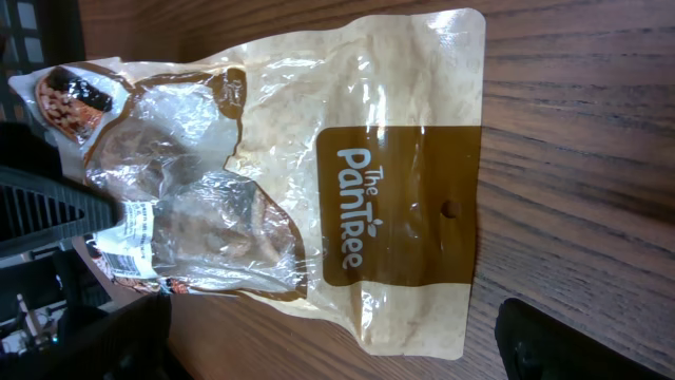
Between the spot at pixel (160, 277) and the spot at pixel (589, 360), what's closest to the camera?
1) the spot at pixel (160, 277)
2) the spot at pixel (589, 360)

2

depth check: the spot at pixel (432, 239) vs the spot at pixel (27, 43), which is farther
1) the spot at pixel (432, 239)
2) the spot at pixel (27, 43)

2

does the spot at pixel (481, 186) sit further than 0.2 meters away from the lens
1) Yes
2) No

2

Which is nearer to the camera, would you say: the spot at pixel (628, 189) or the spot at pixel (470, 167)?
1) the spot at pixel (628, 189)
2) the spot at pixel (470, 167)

1

